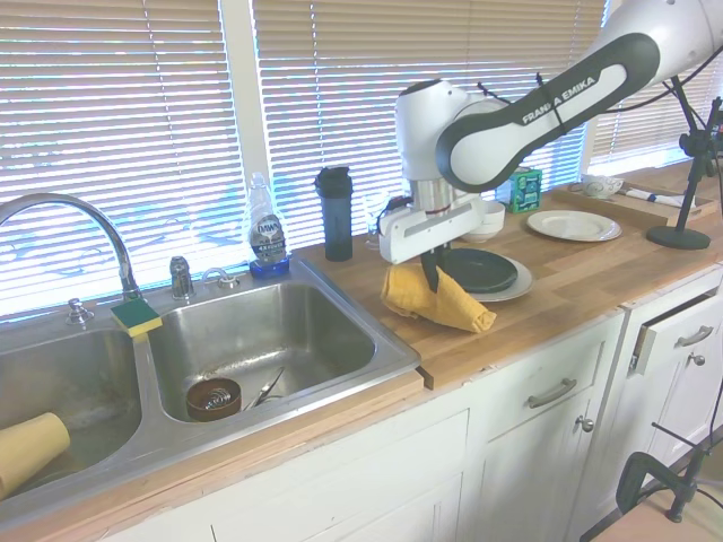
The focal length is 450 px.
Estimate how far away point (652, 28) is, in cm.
48.0
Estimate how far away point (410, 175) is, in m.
0.681
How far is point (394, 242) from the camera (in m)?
0.703
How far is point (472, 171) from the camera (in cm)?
55.5
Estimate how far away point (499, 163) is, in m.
0.547
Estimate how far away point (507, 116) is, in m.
0.527
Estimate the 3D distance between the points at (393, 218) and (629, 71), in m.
0.347
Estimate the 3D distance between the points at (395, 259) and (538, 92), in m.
0.313
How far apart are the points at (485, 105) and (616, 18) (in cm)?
16.9
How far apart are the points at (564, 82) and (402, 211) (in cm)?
28.7
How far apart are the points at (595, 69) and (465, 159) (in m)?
0.164
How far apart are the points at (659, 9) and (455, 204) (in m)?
0.348
